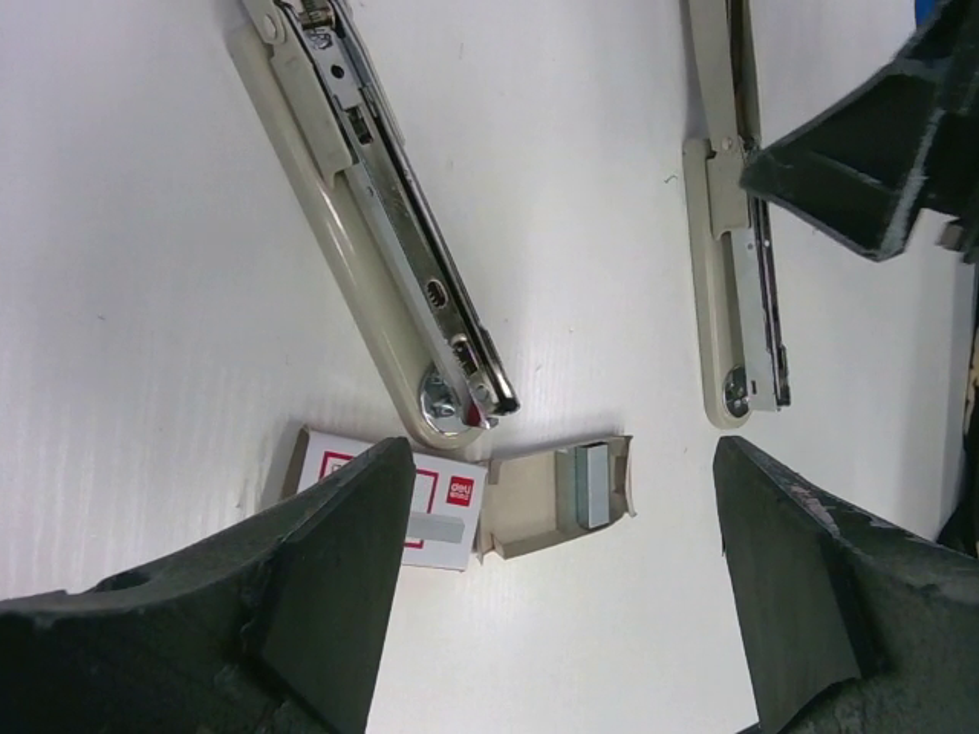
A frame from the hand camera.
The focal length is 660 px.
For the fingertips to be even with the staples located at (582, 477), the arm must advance 0.067 meters.
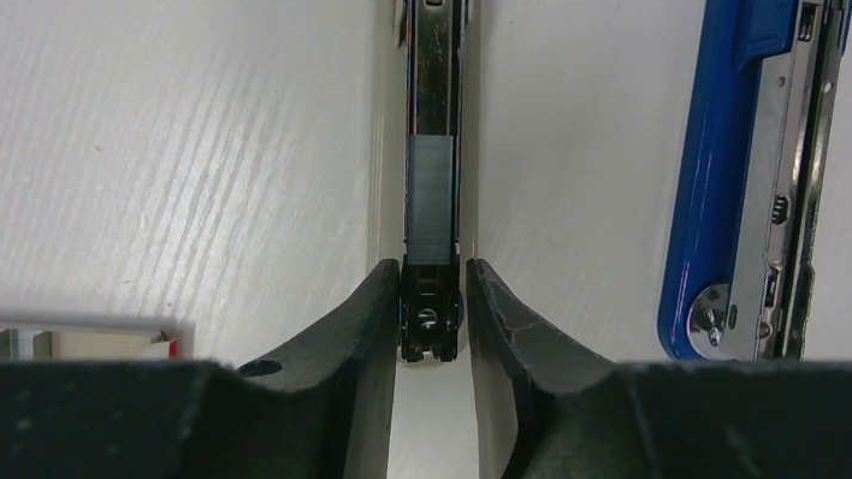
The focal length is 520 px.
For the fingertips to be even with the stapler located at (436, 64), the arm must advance 0.036 meters.
